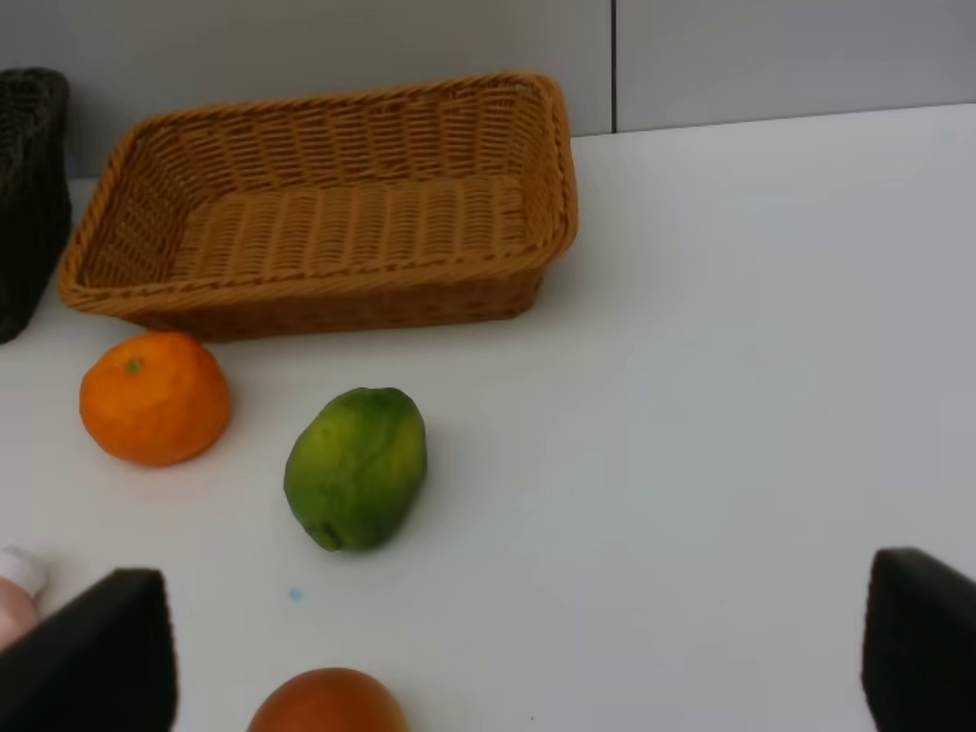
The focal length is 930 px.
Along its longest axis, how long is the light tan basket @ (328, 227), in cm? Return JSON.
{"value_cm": 29.7}
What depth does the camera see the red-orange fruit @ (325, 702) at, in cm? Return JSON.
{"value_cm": 34.9}
